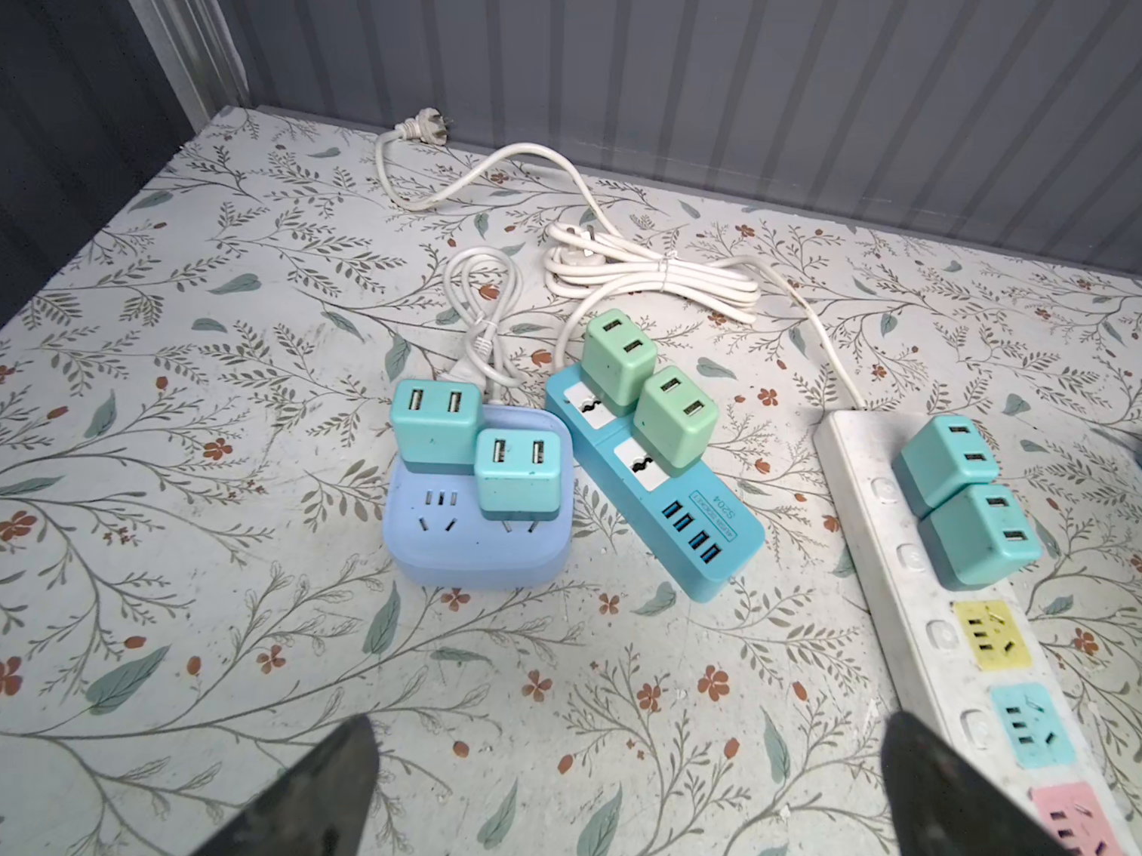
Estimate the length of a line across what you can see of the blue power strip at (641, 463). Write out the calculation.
Real size: about 15.6 cm
Edges: (561, 372), (736, 572)
Size in the image = sqrt((736 - 561)^2 + (572 - 372)^2) = 266 px
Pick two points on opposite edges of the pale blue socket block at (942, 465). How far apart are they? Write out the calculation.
Real size: about 3.8 cm
Edges: (923, 428), (956, 491)
Size in the image = sqrt((956 - 923)^2 + (491 - 428)^2) = 71 px
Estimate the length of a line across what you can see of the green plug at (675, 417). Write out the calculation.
Real size: about 4.6 cm
Edges: (645, 448), (702, 391)
Size in the image = sqrt((702 - 645)^2 + (448 - 391)^2) = 81 px
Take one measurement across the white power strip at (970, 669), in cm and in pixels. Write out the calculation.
Real size: about 8.3 cm
Edges: (901, 704), (1033, 638)
Size in the image = sqrt((1033 - 901)^2 + (704 - 638)^2) = 148 px
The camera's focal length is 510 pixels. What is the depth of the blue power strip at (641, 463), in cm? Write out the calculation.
Distance = focal length * real size / size in the image = 510 * 15.6 / 266 = 29.9 cm
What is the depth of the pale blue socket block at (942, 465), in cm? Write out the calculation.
Distance = focal length * real size / size in the image = 510 * 3.8 / 71 = 27.3 cm
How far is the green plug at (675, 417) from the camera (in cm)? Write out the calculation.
Distance = focal length * real size / size in the image = 510 * 4.6 / 81 = 29.0 cm
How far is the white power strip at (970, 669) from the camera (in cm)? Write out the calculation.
Distance = focal length * real size / size in the image = 510 * 8.3 / 148 = 28.6 cm
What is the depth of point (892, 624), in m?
0.283
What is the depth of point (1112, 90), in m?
0.460
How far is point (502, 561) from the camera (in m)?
0.259
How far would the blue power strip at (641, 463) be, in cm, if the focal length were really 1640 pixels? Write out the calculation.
Distance = focal length * real size / size in the image = 1640 * 15.6 / 266 = 96.2 cm
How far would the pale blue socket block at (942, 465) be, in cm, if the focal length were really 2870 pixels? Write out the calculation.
Distance = focal length * real size / size in the image = 2870 * 3.8 / 71 = 153.6 cm
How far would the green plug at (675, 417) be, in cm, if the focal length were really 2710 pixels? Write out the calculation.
Distance = focal length * real size / size in the image = 2710 * 4.6 / 81 = 153.9 cm
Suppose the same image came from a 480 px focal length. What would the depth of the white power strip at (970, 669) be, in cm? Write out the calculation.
Distance = focal length * real size / size in the image = 480 * 8.3 / 148 = 26.9 cm
